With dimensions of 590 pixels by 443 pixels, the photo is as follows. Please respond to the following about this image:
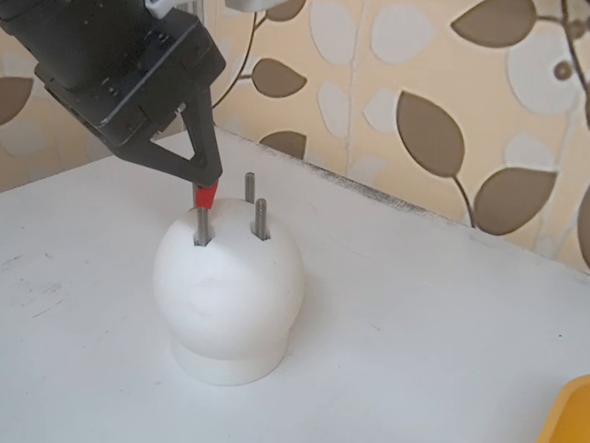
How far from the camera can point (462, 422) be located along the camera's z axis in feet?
1.164

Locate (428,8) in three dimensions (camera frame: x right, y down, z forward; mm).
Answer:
(144, -215, 556)

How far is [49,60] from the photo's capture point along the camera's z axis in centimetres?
21.6

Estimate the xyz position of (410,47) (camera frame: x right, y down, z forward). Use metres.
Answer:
(0.130, -0.183, 0.577)

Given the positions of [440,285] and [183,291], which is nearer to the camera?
[183,291]

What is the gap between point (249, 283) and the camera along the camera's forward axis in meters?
0.325

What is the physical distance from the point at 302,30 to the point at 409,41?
0.157 m

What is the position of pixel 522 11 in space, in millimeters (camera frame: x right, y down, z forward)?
(221, -190, 506)

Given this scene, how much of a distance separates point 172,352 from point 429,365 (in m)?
0.214

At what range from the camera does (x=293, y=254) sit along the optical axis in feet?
1.185

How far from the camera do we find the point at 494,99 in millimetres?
544

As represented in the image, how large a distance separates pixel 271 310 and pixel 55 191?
0.418m

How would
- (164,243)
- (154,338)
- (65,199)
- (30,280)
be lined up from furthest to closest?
1. (65,199)
2. (30,280)
3. (154,338)
4. (164,243)

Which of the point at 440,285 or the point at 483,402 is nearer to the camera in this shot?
the point at 483,402

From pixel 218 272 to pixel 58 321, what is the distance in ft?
0.618

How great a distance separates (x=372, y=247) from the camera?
0.549 m

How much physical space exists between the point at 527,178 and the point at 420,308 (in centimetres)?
20.0

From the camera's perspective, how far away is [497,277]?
1.698 ft

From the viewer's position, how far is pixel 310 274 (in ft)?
1.633

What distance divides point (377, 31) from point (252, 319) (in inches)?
15.91

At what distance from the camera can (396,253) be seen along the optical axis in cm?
54.2

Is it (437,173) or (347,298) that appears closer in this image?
(347,298)

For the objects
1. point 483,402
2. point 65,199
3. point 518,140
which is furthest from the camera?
point 65,199
